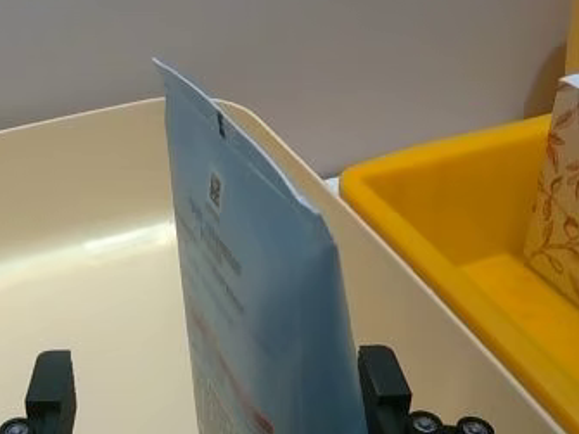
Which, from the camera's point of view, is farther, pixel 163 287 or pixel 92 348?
pixel 163 287

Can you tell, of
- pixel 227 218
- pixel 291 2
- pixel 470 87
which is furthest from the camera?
pixel 470 87

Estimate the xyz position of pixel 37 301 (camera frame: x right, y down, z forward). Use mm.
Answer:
(-136, 46, 350)

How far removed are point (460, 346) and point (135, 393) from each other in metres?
0.152

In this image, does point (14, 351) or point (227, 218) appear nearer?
point (227, 218)

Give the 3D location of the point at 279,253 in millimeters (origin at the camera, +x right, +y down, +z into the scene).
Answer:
(-2, 8, 142)

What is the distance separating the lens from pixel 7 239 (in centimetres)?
36.8

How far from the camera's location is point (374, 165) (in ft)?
1.047

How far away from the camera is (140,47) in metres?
0.368

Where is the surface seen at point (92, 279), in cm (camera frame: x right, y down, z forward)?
(-10.9, 3.5, 36.6)

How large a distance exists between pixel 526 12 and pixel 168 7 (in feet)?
0.763

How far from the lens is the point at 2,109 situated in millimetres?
353

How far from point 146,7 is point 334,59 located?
0.120 meters

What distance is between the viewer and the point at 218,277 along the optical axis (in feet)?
0.535

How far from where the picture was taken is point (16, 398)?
11.57 inches

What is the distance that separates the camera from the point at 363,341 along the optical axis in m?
0.283

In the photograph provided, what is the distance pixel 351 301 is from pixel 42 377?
15.2cm

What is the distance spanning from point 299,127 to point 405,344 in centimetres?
21.4

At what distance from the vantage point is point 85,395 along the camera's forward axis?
0.297m

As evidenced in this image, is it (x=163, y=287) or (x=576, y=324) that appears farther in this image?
(x=163, y=287)

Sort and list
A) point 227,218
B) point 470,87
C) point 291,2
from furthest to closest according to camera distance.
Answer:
point 470,87 → point 291,2 → point 227,218

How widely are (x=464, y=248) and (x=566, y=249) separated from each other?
4.6cm

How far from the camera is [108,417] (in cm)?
28.7
